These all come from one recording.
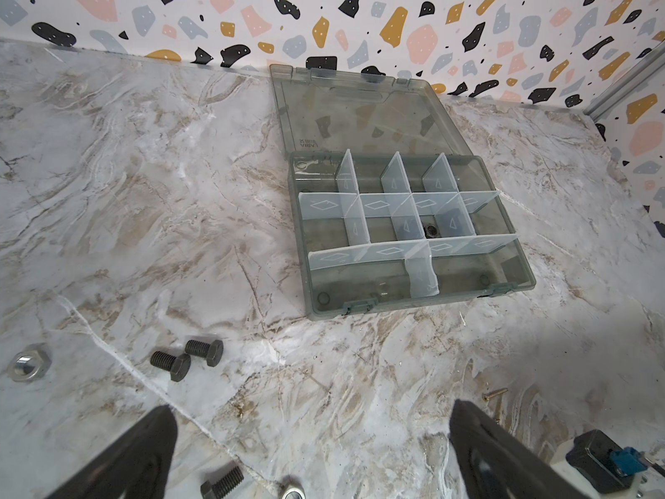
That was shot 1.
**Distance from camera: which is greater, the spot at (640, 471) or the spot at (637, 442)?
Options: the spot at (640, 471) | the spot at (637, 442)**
the spot at (637, 442)

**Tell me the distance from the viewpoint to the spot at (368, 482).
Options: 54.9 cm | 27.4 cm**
27.4 cm

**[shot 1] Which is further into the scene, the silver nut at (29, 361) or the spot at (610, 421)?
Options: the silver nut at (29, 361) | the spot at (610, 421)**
the spot at (610, 421)

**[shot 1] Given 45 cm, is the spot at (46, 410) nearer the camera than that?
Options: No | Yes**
Yes

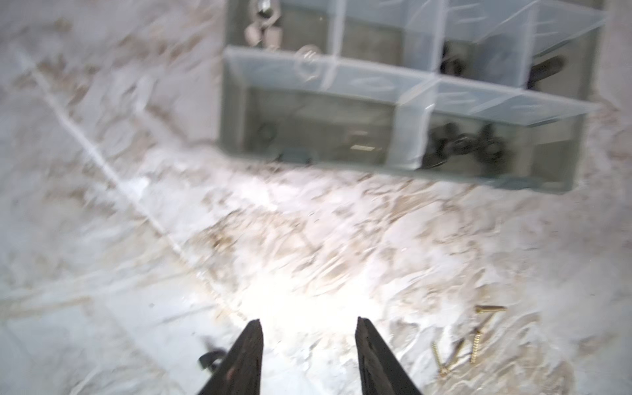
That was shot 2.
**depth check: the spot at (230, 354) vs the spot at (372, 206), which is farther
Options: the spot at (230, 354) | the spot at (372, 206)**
the spot at (372, 206)

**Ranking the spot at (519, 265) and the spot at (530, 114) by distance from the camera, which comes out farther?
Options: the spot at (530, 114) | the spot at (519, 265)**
the spot at (519, 265)

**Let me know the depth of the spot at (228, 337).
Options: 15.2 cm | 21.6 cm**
21.6 cm

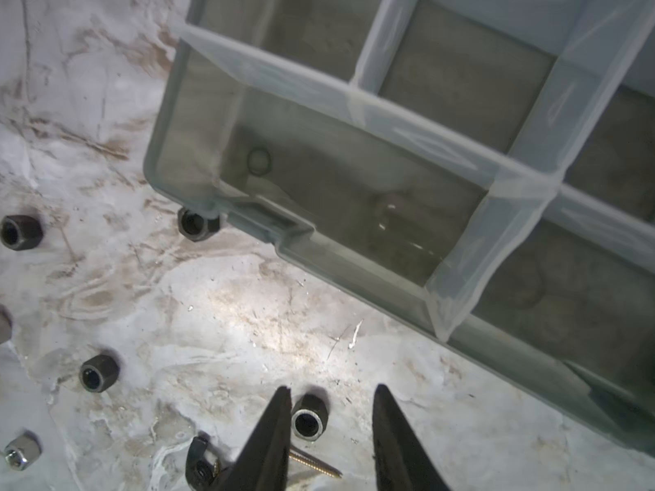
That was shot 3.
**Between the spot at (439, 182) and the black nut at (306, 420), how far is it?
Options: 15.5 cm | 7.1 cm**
15.5 cm

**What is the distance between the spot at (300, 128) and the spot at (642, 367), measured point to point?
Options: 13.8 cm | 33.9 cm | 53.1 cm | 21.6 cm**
21.6 cm

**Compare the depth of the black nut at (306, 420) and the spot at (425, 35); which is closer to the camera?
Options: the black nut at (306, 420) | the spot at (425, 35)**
the spot at (425, 35)

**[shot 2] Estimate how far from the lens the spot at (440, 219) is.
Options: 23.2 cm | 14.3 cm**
23.2 cm

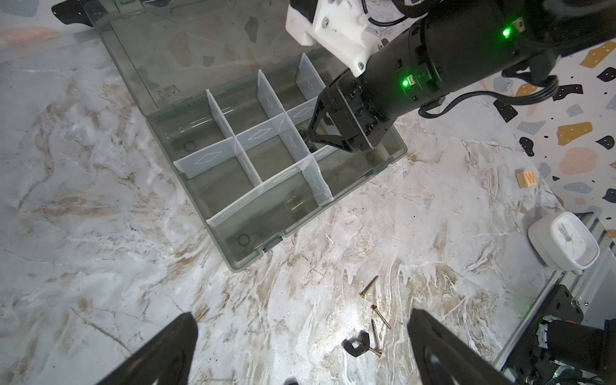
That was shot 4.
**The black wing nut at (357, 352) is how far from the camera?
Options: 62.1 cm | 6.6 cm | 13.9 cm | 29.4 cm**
29.4 cm

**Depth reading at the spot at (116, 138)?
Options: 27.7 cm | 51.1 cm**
27.7 cm

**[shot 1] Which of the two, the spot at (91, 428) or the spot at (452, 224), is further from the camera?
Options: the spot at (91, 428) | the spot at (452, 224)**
the spot at (452, 224)

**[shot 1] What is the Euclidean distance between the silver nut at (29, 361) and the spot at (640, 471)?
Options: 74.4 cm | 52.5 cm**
52.5 cm

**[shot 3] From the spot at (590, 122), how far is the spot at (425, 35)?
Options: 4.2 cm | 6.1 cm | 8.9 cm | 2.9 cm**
8.9 cm

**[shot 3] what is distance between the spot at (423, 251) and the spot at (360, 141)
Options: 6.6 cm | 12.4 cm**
6.6 cm

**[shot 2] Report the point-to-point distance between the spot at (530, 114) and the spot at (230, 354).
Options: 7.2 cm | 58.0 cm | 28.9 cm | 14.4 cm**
28.9 cm

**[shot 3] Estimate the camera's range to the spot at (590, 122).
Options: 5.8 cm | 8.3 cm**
8.3 cm

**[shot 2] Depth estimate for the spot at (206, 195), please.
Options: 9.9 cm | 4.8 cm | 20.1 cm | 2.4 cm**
20.1 cm

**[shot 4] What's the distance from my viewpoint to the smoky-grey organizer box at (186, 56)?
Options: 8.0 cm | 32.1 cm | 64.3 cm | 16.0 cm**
32.1 cm

